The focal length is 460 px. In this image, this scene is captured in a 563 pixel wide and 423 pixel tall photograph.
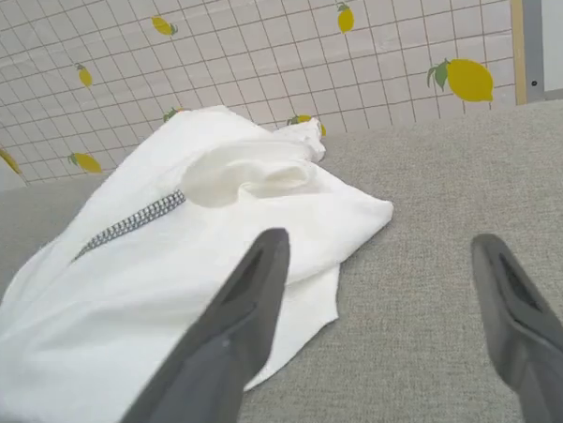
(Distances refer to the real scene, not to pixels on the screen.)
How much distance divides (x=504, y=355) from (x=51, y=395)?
176mm

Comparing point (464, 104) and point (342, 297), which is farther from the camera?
point (464, 104)

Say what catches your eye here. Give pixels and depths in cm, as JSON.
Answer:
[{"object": "white grid-patterned panel", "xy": [231, 36], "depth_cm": 91.5}]

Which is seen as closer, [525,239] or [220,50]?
[525,239]

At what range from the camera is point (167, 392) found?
2.77 inches

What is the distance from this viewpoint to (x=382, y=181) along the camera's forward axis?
31.0cm

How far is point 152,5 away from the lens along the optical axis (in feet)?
3.049

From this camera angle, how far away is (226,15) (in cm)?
89.5

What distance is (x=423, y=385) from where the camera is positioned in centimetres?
17.8

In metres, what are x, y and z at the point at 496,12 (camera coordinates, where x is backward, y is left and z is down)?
(-0.731, -0.363, -0.340)

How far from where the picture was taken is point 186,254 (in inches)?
8.97

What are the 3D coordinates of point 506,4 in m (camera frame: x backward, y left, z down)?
(-0.719, -0.376, -0.350)

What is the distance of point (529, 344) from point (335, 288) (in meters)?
0.159

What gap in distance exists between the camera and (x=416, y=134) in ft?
1.199

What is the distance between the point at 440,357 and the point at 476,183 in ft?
0.428

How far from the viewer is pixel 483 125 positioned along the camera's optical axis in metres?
0.343

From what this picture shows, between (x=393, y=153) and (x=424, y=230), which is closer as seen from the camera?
(x=424, y=230)
